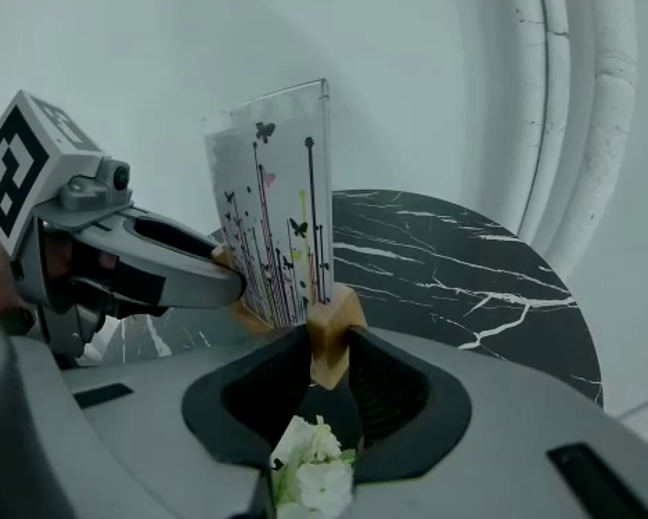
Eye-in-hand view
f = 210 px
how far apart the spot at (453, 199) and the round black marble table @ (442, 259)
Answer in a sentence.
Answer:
That's roughly 0.568 m.
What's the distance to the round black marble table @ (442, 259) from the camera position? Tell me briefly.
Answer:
Looks like 0.303 m.
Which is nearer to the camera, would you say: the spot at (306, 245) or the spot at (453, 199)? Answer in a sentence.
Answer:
The nearer one is the spot at (306, 245).
